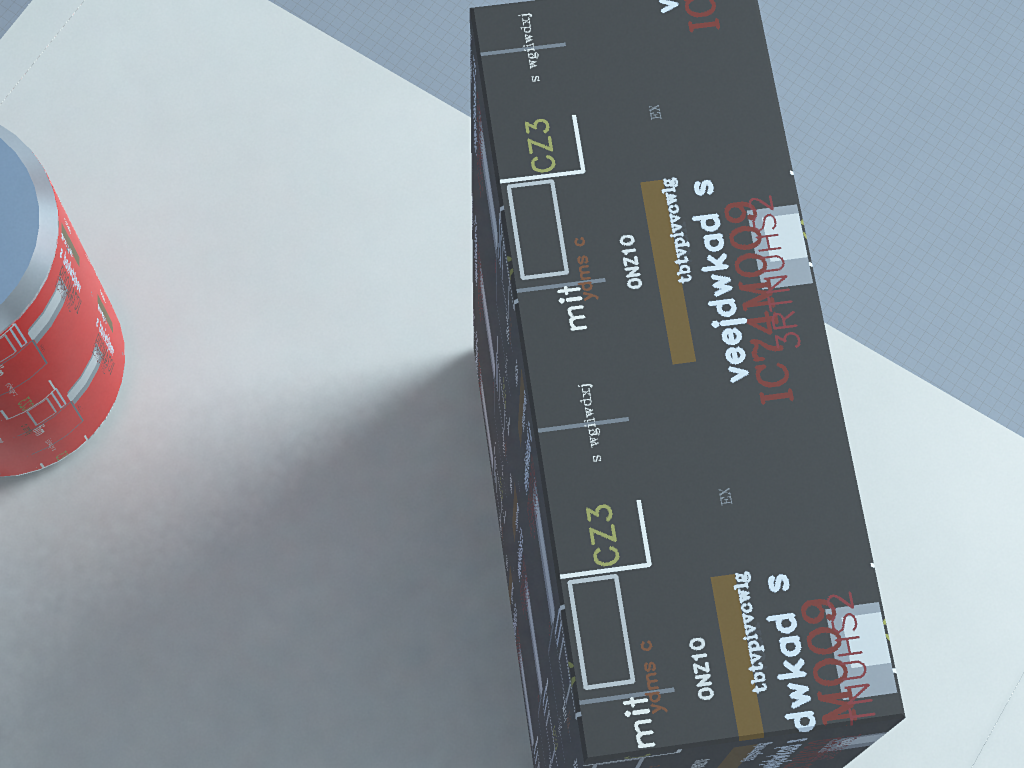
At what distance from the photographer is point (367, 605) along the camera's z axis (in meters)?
0.587

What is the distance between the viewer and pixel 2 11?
1.973 meters

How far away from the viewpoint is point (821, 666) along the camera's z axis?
369 millimetres

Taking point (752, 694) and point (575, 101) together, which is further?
point (575, 101)

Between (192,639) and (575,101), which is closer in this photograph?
(575,101)

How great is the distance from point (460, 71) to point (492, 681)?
4.715 feet

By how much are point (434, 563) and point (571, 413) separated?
0.215 m

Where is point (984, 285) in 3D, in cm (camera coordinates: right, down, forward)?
(45.9, -9.6, 189.1)

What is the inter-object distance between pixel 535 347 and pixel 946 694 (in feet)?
0.819

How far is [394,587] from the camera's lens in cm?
58.9

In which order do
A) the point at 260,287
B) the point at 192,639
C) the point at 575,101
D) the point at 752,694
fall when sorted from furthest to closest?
the point at 260,287
the point at 192,639
the point at 575,101
the point at 752,694

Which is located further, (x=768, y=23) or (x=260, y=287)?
(x=768, y=23)

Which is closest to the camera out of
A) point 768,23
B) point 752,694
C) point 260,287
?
point 752,694

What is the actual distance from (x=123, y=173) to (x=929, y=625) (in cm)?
29.3

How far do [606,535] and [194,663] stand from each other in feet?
0.785

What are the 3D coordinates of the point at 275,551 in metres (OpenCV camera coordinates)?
(-0.072, 0.051, 0.592)

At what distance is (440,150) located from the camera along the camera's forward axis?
2.089ft

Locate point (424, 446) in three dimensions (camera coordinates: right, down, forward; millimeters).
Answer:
(-27, 19, 603)

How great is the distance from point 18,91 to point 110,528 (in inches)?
6.06

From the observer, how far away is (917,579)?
592mm

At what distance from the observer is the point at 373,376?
611 millimetres

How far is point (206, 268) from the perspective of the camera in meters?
0.622

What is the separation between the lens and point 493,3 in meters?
1.984
